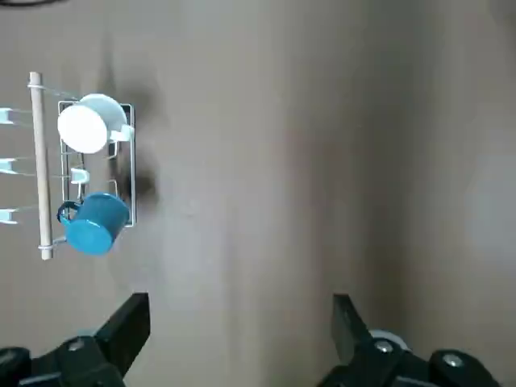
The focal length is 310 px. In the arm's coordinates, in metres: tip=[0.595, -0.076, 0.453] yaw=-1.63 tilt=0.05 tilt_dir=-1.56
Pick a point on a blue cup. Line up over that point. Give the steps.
Blue cup: pixel (97, 224)
Spot straight below the gripper: (248, 195)
Error right in the picture: about -0.214 m
Error up in the picture: about -0.022 m
Picture right, in the arm's axes = (cos(yaw), sin(yaw)) = (cos(-1.63), sin(-1.63)) = (-0.059, -0.998)
Picture up, in the arm's axes = (-sin(yaw), cos(yaw)) = (0.998, -0.059)
Move = error right * picture right + error up * picture up = -0.214 * (-0.059, -0.998) + (-0.022) * (0.998, -0.059) = (-0.009, 0.215) m
Goal = tip + move = (0.595, -0.076) + (-0.009, 0.215) = (0.586, 0.139) m
Length of the move = sqrt((-0.009)^2 + 0.215^2) = 0.215 m
Lined up to begin with (within 0.02 m)? 0.215 >= 0.02, so no
